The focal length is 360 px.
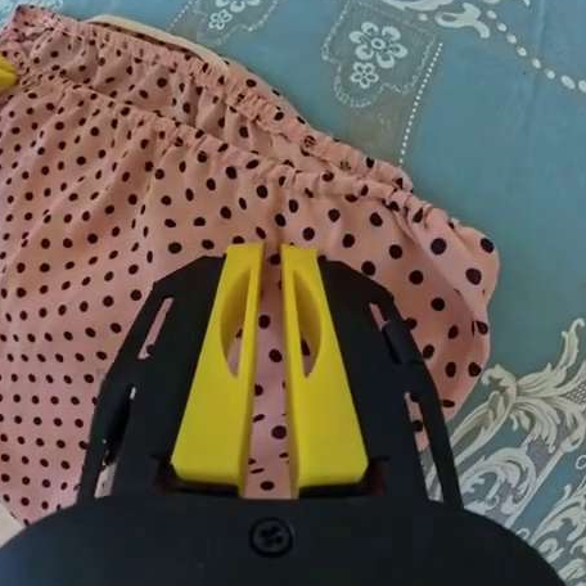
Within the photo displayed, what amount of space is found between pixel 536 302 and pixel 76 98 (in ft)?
1.108

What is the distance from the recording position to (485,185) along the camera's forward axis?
19.8cm

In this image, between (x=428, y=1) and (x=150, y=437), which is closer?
(x=150, y=437)

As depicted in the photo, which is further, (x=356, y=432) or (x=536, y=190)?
(x=536, y=190)

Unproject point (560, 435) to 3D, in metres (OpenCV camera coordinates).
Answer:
(0.174, 0.095, 0.188)

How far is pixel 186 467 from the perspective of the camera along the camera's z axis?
0.202 feet

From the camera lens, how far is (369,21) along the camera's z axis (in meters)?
0.207

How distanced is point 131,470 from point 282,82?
0.233 m

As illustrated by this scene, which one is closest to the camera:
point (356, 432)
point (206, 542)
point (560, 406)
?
point (206, 542)

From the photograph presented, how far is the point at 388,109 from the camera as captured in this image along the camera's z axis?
0.205m

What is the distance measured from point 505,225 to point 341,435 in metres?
0.187

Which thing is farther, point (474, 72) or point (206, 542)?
point (474, 72)

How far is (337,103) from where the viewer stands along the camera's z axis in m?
0.210

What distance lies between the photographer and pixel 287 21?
0.702ft

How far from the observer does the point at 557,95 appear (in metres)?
0.189

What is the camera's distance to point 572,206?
0.189 m

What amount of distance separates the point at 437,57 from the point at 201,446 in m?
0.259

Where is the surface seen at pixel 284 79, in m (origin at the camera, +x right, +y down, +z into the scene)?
(-0.004, -0.142, 0.214)

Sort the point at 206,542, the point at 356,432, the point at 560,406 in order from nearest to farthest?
the point at 206,542, the point at 356,432, the point at 560,406

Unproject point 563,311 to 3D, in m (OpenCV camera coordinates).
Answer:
(0.169, 0.015, 0.190)

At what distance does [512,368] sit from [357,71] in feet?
0.692

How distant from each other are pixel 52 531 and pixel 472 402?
214 millimetres

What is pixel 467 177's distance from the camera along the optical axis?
199 millimetres
